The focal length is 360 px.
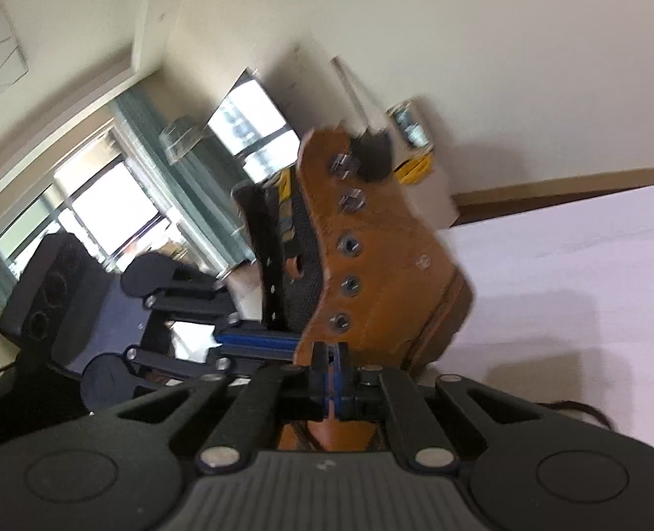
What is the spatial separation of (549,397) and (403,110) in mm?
1687

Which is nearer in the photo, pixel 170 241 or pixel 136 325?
pixel 136 325

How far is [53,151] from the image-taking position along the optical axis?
290.6 centimetres

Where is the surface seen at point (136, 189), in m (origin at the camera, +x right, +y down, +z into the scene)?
(-2.430, -0.969, 4.125)

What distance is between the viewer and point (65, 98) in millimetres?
2566

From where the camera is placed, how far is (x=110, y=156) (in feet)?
12.752

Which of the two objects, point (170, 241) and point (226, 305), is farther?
point (170, 241)

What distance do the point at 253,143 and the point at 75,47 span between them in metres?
1.809

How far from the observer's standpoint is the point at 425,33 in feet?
4.152

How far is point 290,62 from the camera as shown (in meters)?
1.956

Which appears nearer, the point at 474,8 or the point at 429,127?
the point at 474,8

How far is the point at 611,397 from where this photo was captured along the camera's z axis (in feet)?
0.468

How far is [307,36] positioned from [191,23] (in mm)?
1292

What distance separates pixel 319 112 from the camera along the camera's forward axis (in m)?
2.121

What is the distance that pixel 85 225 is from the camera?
132.32 inches

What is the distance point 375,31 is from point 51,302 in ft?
5.649

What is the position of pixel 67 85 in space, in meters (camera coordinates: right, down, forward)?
(-2.400, -1.672, 2.418)

